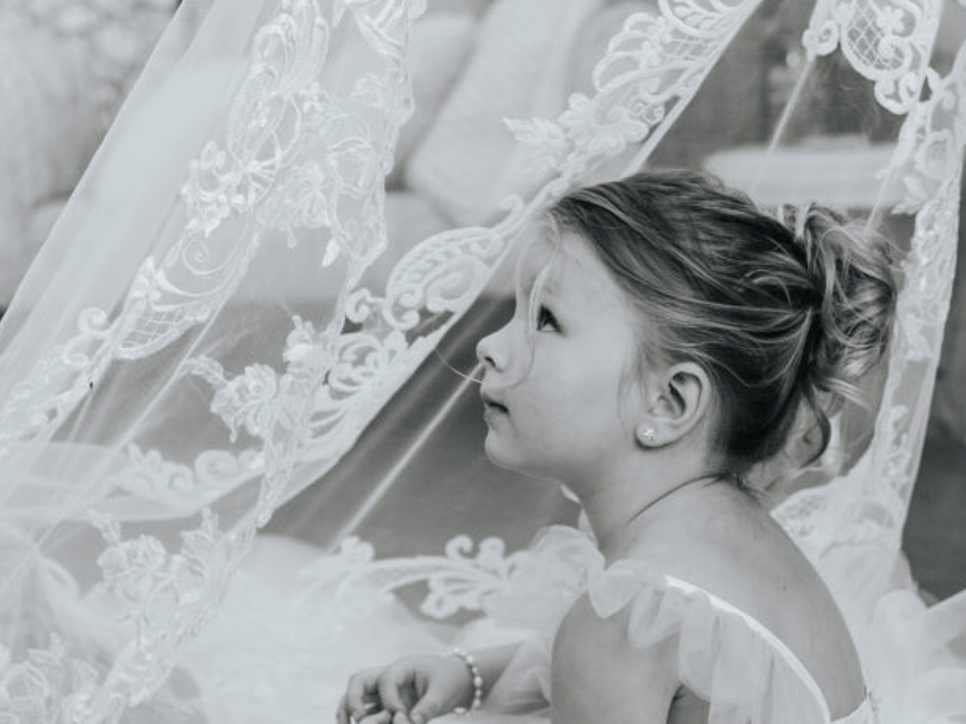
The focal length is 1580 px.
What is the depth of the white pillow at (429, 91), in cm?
152.2
